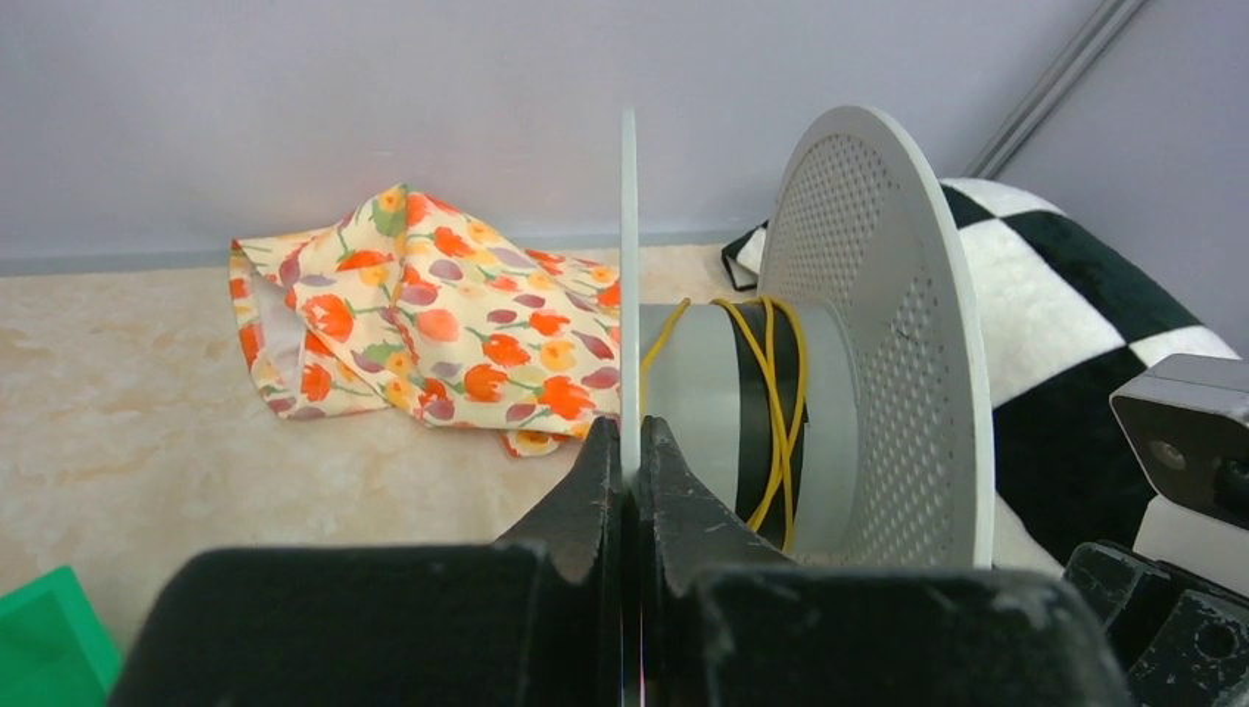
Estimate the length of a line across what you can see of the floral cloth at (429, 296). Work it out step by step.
Physical span ≈ 17.5 cm
Edge pixels: (411, 414), (444, 204)
Span in the image = √((444 - 411)² + (414 - 204)²) = 213 px
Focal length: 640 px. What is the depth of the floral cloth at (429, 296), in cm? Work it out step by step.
Depth = focal length × physical span / span in the image = 640 × 17.5 / 213 = 52.6 cm
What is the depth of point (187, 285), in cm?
53.4
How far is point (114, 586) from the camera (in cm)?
39.2
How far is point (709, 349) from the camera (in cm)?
17.6
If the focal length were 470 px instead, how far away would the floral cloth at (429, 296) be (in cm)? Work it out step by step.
Depth = focal length × physical span / span in the image = 470 × 17.5 / 213 = 38.6 cm
